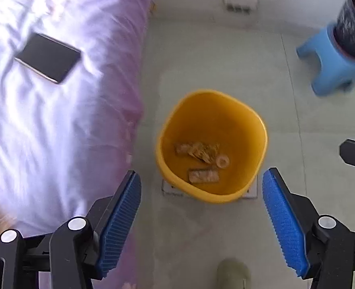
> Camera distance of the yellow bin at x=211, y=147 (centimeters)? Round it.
70 centimeters
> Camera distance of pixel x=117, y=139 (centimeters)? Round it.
42 centimeters
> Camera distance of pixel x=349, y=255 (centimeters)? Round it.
6 centimeters
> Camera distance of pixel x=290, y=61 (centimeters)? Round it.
101 centimeters
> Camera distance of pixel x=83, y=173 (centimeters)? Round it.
36 centimeters
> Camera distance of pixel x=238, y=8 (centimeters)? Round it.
94 centimeters
